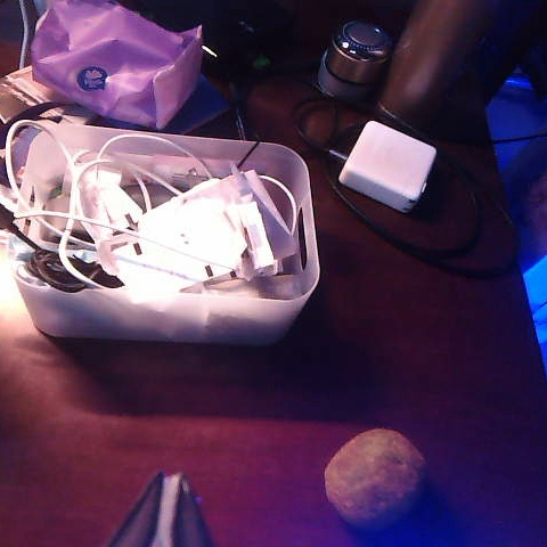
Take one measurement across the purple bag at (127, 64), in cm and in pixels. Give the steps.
Actual size ~ 15.1 cm
Edge pixels: (34, 38), (196, 83)
Apparent size = sqrt((196 - 34)**2 + (83 - 38)**2) = 168 px
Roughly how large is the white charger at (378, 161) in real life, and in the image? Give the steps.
Actual size ~ 8.0 cm
Edge pixels: (352, 149), (425, 183)
Apparent size = sqrt((425 - 352)**2 + (183 - 149)**2) = 81 px
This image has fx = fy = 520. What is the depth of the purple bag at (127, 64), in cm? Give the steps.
Depth = focal length * actual size / apparent size = 520 * 15.1 / 168 = 46.7 cm
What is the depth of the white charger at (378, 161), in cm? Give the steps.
Depth = focal length * actual size / apparent size = 520 * 8.0 / 81 = 51.4 cm
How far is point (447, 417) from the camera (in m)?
0.427
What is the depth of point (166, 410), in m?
0.400
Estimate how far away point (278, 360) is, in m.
0.433
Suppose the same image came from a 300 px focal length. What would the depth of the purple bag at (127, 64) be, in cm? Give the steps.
Depth = focal length * actual size / apparent size = 300 * 15.1 / 168 = 27.0 cm
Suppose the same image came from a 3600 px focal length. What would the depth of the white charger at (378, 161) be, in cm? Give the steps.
Depth = focal length * actual size / apparent size = 3600 * 8.0 / 81 = 355.6 cm
